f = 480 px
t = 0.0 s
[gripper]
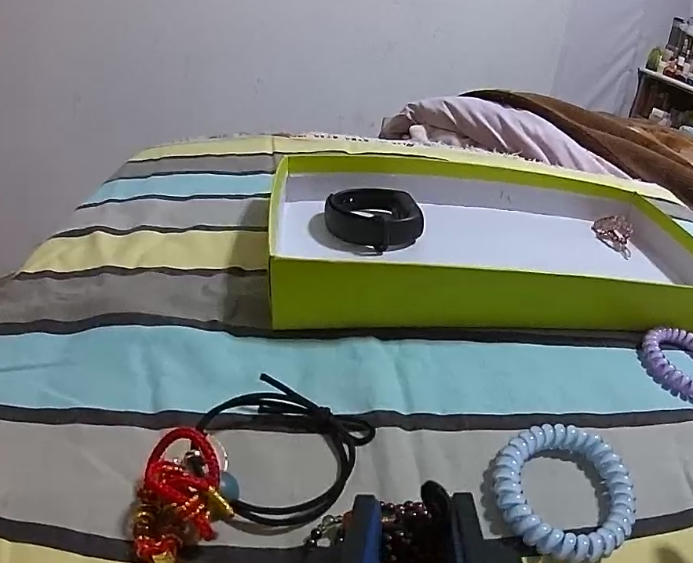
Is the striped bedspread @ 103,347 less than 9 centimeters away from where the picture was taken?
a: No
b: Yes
a
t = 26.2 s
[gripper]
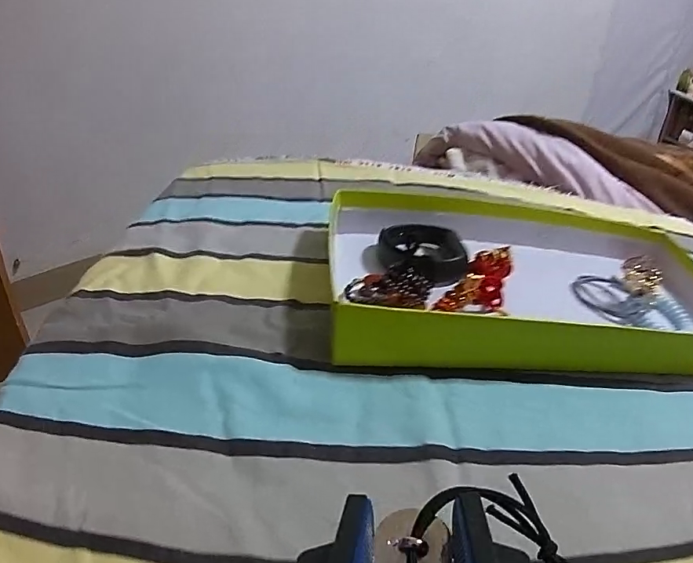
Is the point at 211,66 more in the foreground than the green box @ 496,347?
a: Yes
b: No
b
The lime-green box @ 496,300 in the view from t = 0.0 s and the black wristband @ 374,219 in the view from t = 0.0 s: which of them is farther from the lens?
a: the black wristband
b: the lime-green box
a
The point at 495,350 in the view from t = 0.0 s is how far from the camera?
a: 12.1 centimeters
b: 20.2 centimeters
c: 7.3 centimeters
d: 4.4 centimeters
b
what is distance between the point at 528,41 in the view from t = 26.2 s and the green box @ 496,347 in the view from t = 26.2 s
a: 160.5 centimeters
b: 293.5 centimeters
a
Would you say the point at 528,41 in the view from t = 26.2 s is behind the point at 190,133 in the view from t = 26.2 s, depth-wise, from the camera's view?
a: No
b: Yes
b
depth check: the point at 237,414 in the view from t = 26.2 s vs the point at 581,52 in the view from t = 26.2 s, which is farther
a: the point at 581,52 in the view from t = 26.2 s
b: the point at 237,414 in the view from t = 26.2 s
a
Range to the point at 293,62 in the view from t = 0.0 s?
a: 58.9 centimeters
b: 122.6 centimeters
b
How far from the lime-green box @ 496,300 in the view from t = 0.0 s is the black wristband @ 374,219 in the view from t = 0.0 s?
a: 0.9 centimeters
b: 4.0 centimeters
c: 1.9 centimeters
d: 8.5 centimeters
d
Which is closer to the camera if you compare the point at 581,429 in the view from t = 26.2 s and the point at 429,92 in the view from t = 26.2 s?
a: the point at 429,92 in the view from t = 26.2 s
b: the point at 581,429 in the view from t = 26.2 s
b
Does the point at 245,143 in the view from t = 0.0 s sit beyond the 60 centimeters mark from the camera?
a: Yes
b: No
b
